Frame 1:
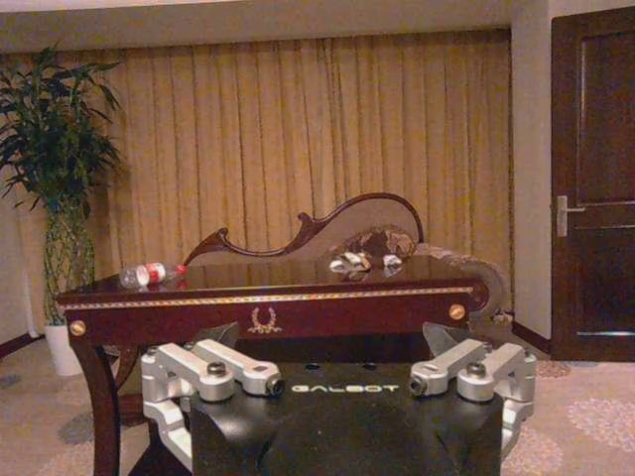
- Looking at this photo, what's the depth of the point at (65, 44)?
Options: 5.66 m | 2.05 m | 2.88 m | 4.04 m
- 2.88 m
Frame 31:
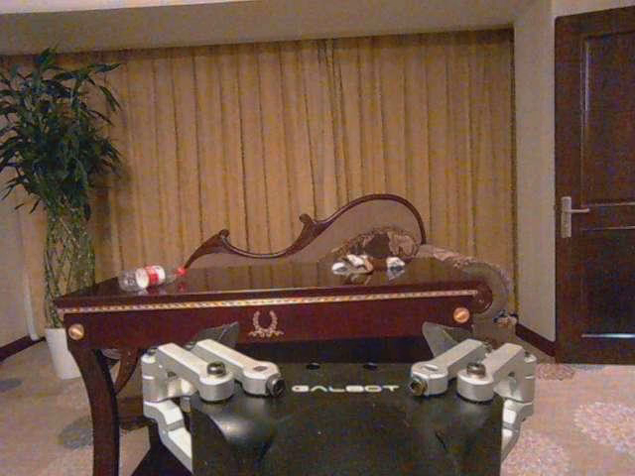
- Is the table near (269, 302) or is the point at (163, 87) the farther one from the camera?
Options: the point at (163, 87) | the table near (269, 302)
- the point at (163, 87)
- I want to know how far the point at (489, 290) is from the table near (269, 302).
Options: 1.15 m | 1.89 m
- 1.15 m
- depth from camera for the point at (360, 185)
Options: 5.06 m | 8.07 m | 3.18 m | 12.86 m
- 3.18 m
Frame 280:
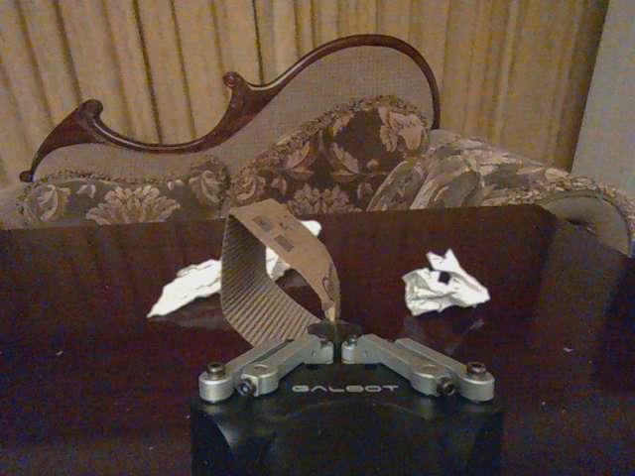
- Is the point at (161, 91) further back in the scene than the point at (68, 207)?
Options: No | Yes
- Yes
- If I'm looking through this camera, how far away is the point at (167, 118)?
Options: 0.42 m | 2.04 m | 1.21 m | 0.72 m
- 2.04 m
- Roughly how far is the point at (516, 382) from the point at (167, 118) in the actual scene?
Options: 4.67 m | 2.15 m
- 2.15 m
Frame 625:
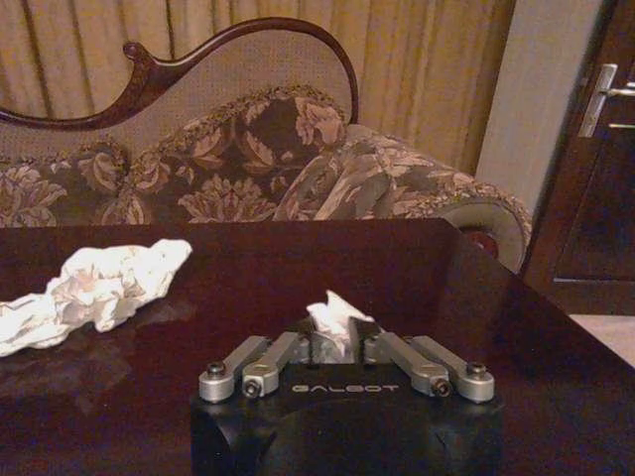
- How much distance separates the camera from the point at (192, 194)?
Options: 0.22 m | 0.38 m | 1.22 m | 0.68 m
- 1.22 m
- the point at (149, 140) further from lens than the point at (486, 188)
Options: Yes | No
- Yes
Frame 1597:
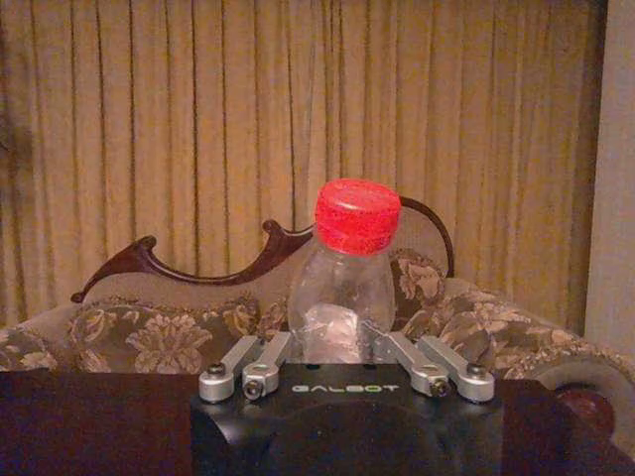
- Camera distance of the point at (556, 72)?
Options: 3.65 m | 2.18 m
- 2.18 m
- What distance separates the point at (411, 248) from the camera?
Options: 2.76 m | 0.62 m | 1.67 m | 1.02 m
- 1.67 m
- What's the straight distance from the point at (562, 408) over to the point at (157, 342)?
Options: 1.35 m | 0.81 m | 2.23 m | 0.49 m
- 1.35 m
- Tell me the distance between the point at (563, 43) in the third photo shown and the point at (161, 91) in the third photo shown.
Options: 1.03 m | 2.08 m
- 2.08 m
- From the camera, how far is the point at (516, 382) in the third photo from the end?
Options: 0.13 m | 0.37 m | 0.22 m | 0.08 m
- 0.22 m
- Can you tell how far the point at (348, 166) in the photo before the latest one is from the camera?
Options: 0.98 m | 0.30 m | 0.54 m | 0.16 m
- 0.98 m
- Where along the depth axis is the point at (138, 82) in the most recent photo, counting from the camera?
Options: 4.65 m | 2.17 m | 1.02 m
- 2.17 m
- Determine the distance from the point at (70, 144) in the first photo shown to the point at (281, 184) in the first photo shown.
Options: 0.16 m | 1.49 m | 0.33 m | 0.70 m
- 1.49 m
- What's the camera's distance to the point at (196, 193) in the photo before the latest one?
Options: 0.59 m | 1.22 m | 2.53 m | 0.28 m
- 1.22 m
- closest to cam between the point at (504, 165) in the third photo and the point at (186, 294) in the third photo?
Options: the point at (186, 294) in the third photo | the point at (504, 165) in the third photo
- the point at (186, 294) in the third photo
